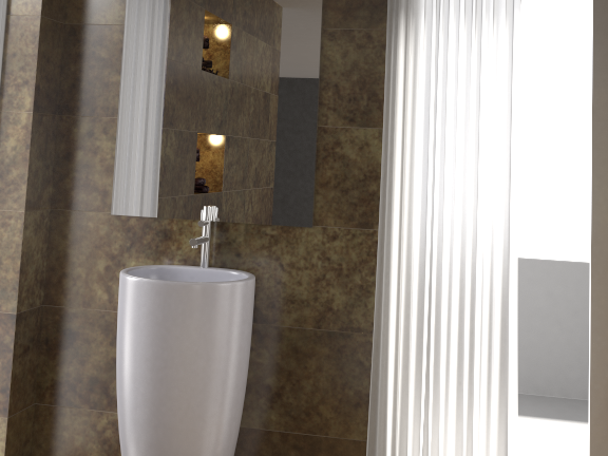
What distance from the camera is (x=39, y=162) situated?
339 cm

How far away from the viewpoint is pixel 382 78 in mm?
3245

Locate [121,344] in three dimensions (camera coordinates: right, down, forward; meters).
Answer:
(-0.59, 0.37, 3.09)

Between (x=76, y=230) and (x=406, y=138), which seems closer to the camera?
(x=406, y=138)

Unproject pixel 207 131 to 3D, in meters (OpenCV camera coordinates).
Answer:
(-0.36, -0.36, 3.37)

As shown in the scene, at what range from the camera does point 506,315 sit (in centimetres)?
317

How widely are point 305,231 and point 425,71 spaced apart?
717mm

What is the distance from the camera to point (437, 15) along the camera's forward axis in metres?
3.15

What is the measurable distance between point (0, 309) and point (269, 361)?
3.20ft

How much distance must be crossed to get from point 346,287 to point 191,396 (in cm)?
66

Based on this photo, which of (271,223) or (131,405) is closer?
(131,405)

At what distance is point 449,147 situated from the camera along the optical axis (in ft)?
10.5

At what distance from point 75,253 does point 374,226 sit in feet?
3.72

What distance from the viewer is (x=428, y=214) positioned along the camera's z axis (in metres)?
3.24

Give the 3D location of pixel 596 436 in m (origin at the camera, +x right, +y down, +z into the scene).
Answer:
(0.99, 0.68, 3.29)

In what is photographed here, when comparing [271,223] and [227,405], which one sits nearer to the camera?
[227,405]

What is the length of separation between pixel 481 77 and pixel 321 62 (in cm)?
58

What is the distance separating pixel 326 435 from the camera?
337 cm

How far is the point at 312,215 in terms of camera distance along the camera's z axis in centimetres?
332

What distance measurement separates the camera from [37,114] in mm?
3332

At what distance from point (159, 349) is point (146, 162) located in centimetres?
76
